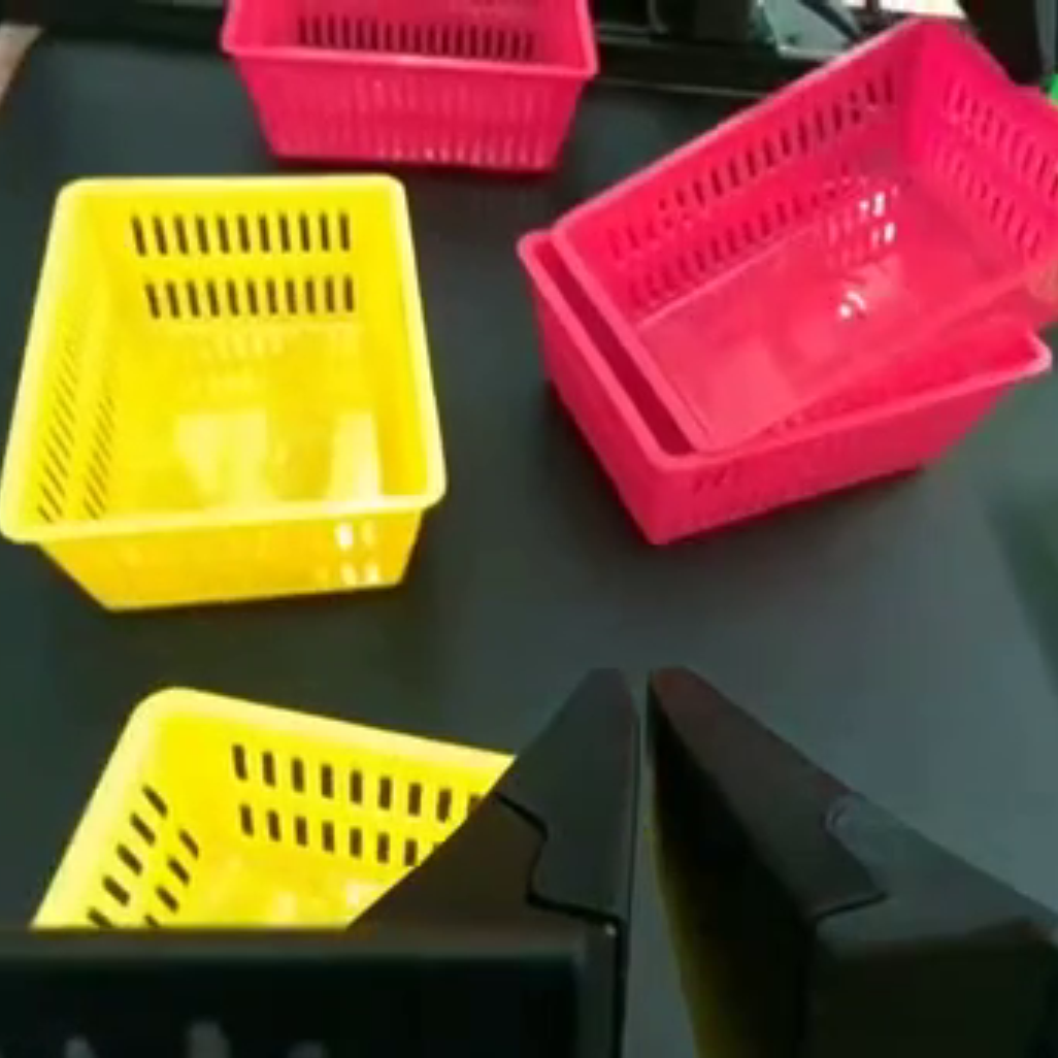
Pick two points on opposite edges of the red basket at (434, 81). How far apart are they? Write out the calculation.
Actual span ≈ 13.8 cm
Edges: (245, 85), (583, 85)
Apparent span = 583 - 245 = 338 px
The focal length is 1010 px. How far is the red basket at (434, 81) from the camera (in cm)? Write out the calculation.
Depth = focal length * actual span / apparent span = 1010 * 13.8 / 338 = 41.2 cm
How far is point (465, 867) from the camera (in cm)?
6.5
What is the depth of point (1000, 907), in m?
0.061
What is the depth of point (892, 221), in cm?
36.0
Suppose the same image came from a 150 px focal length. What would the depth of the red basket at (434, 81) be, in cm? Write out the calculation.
Depth = focal length * actual span / apparent span = 150 * 13.8 / 338 = 6.1 cm
